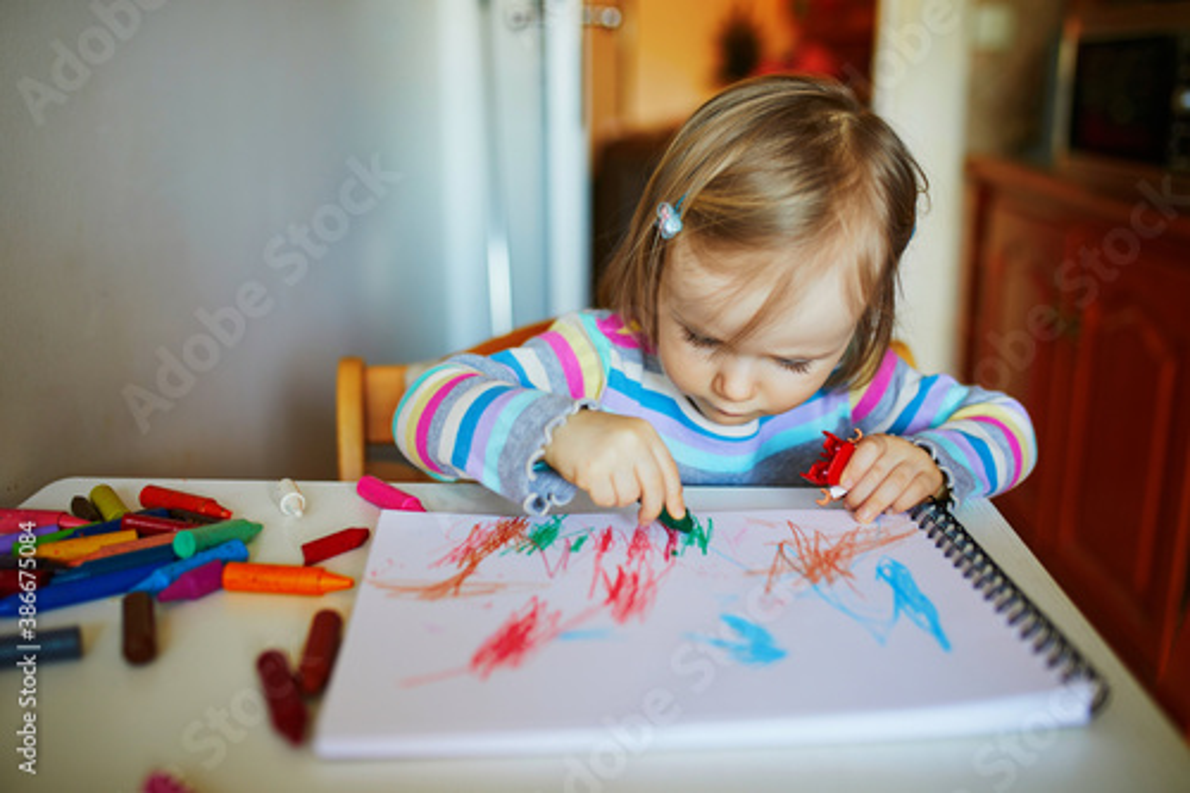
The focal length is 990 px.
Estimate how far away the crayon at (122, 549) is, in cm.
58.9
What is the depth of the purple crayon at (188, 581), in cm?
55.5
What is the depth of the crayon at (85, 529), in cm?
61.3
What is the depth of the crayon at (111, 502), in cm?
65.8
